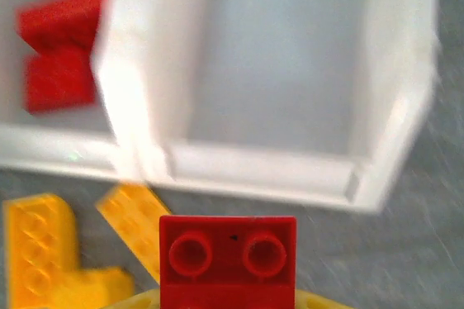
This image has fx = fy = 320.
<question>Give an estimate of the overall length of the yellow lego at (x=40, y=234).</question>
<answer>6.4 cm</answer>
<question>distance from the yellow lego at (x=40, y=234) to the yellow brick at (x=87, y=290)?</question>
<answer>5.0 cm</answer>
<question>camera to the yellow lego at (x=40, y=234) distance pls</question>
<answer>19.0 cm</answer>
